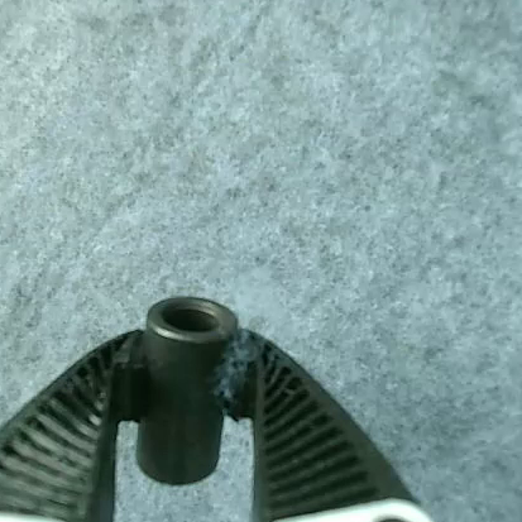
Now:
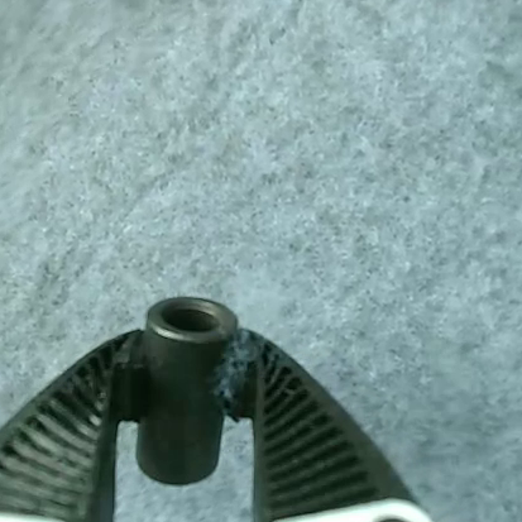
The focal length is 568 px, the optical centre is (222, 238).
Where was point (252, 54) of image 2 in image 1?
[212, 72]
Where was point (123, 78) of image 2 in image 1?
[88, 100]
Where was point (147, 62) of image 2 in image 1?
[111, 83]
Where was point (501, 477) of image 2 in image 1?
[469, 479]
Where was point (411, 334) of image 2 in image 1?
[376, 341]
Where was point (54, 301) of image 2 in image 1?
[28, 323]
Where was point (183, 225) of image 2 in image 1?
[152, 243]
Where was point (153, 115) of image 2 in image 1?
[118, 135]
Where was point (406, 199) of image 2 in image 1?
[367, 208]
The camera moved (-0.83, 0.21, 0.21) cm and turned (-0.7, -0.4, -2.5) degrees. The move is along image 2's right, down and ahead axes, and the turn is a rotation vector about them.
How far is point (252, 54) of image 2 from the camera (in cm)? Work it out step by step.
Same point in image 1: (212, 72)
Lens distortion: small
Corrected for the turn = (212, 72) rotated by (0.7, 0.4, 2.5) degrees = (223, 64)
Shift in x = 223 - 252 = -29 px
Pixels from centre = 223 - 222 = 1 px
Depth = (focal length * move right - pixels from centre * move ahead) / shift = (568 * (-0.83) - 1 * 0.21) / (-29) = (-471.44 - 0.21) / (-29) = -471.65 / (-29) = 16.3 cm
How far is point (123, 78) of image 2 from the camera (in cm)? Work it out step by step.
Same point in image 1: (88, 100)
Lens distortion: small
Corrected for the turn = (88, 100) rotated by (0.7, 0.4, 2.5) degrees = (98, 87)
Shift in x = 98 - 123 = -25 px
Pixels from centre = 98 - 222 = -124 px
Depth = (focal length * move right - pixels from centre * move ahead) / shift = (568 * (-0.83) - (-124) * 0.21) / (-25) = (-471.44 - (-26.04)) / (-25) = -445.4 / (-25) = 17.8 cm
